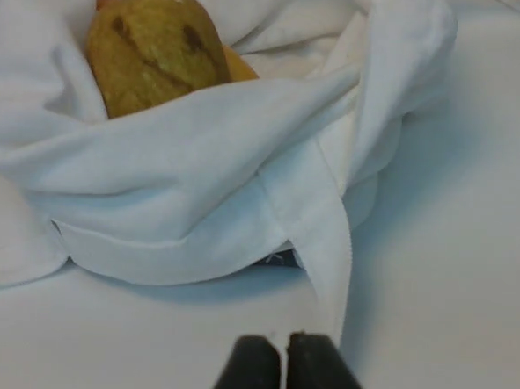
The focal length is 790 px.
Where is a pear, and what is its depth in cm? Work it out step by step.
Location: (154, 50)
Endpoints: (90, 67), (214, 25)
Apparent span = sqrt((214 - 90)^2 + (67 - 25)^2) = 131 px
Actual span: about 4.8 cm
Depth = focal length * actual span / apparent span = 790 * 4.8 / 131 = 28.9 cm
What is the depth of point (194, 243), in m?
0.276
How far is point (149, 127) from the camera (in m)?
0.254
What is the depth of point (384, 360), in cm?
27.6
